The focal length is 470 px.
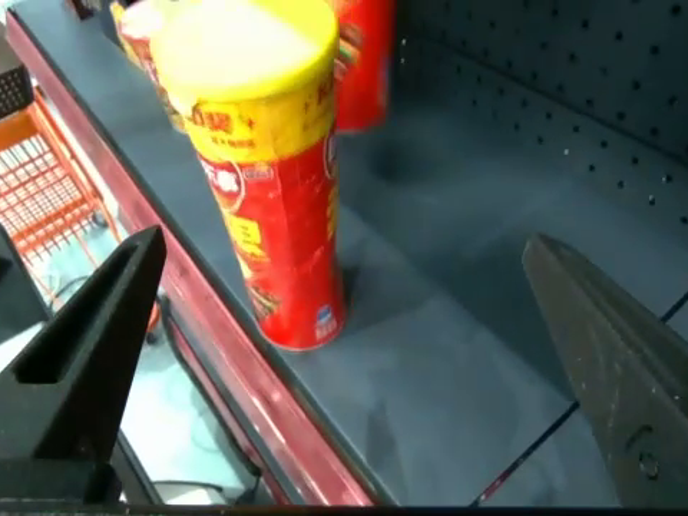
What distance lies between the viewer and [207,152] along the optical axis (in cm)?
19.0

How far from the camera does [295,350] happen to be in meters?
0.335

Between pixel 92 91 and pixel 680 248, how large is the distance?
1.868 ft

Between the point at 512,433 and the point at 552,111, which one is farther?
the point at 552,111

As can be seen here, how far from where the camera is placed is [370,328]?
1.135ft

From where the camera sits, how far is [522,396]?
0.316 m

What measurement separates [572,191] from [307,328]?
26.3cm

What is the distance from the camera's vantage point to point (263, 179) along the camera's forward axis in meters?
0.199

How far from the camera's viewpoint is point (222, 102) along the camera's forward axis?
0.535 feet

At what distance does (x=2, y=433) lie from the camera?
2.53 inches

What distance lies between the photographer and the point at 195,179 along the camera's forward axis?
0.422 metres

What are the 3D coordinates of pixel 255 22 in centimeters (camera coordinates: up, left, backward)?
(8.9, 3.4, -17.5)

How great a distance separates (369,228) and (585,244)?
0.170 meters

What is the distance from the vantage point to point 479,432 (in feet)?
1.006

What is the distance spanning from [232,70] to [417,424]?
0.246 metres

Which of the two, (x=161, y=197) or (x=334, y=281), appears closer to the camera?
(x=334, y=281)

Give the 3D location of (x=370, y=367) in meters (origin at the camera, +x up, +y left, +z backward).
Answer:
(-0.077, -0.018, -0.331)

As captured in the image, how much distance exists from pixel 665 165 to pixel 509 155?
0.392ft

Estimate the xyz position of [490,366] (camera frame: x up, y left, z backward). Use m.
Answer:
(-0.074, -0.100, -0.328)

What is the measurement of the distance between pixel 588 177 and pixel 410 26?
9.17 inches

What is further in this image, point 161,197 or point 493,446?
point 161,197
